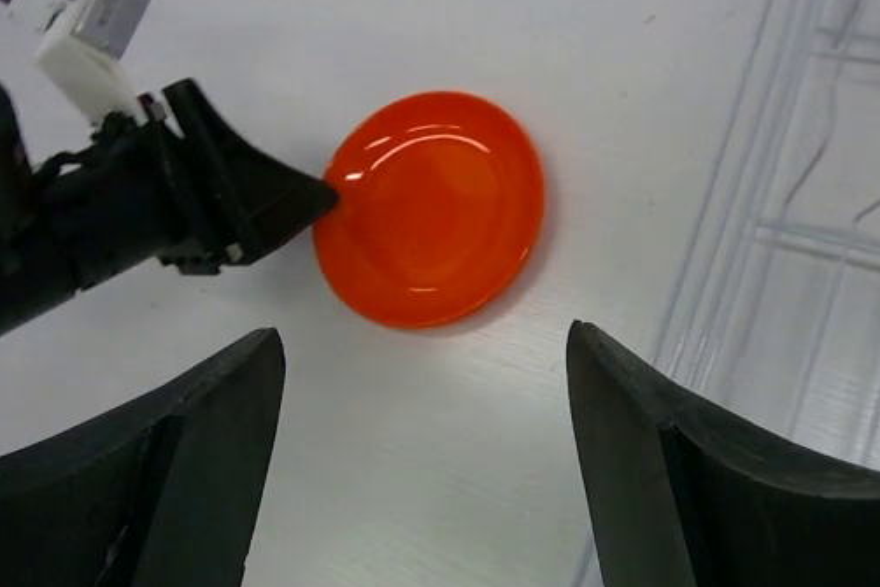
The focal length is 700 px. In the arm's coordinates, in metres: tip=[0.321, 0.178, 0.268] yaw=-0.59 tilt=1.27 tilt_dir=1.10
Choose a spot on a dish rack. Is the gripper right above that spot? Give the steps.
Dish rack: pixel (814, 319)
Spot straight below the gripper: (616, 442)
Offset right in the picture: about 0.103 m
Offset up in the picture: about 0.052 m
Picture right, in the arm's axes = (cos(yaw), sin(yaw)) = (cos(-0.59), sin(-0.59)) = (0.831, -0.556)
Picture up, in the arm's axes = (-sin(yaw), cos(yaw)) = (0.556, 0.831)
Move = offset right * picture right + offset up * picture up = 0.103 * (0.831, -0.556) + 0.052 * (0.556, 0.831) = (0.115, -0.014) m
New position = tip + move = (0.321, 0.178) + (0.115, -0.014) = (0.436, 0.164) m
Length of the move = sqrt(0.115^2 + (-0.014)^2) = 0.116 m
Lined up (within 0.02 m)? 0.116 >= 0.02, so no
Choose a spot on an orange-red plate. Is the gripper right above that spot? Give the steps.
Orange-red plate: pixel (432, 228)
Spot straight below the gripper: (616, 442)
Offset right in the picture: about -0.096 m
Offset up in the picture: about 0.131 m
Picture right, in the arm's axes = (cos(yaw), sin(yaw)) = (cos(-0.59), sin(-0.59)) = (0.831, -0.556)
Picture up, in the arm's axes = (-sin(yaw), cos(yaw)) = (0.556, 0.831)
Move = offset right * picture right + offset up * picture up = -0.096 * (0.831, -0.556) + 0.131 * (0.556, 0.831) = (-0.007, 0.162) m
New position = tip + move = (0.321, 0.178) + (-0.007, 0.162) = (0.314, 0.340) m
Length of the move = sqrt((-0.007)^2 + 0.162^2) = 0.162 m
Lined up (within 0.02 m)? 0.162 >= 0.02, so no
